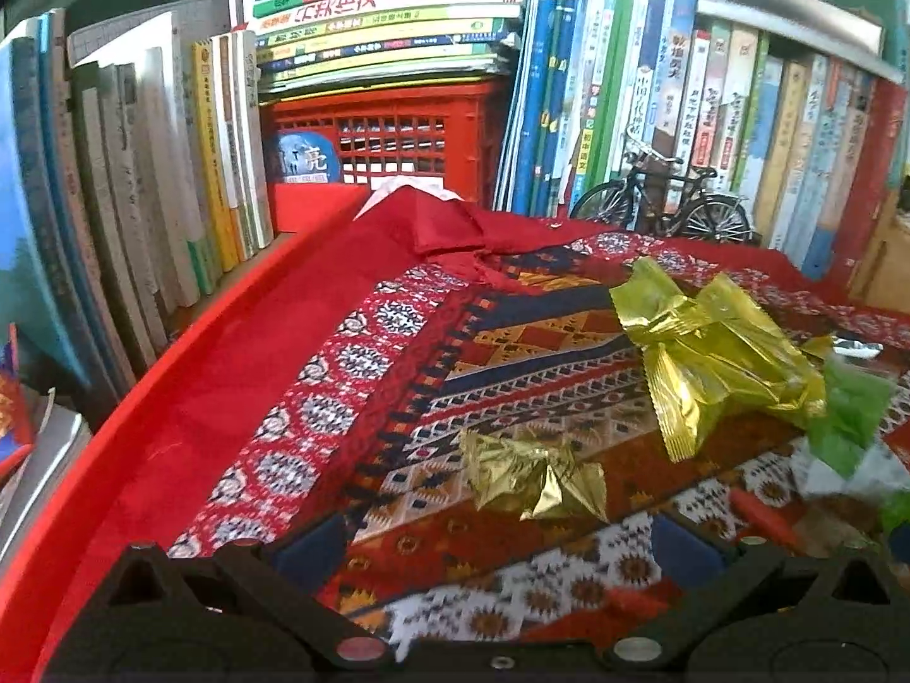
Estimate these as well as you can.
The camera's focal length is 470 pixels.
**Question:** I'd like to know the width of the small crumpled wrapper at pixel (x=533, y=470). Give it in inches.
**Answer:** 1.4

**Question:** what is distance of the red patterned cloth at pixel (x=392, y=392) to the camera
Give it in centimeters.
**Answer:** 24.6

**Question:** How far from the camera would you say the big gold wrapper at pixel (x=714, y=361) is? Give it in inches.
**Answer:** 9.0

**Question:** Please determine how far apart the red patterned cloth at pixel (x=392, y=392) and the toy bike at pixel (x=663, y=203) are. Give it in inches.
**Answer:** 11.7

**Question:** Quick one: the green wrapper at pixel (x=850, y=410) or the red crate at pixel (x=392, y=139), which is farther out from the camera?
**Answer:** red crate

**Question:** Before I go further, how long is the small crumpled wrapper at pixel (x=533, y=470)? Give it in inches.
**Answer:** 2.6

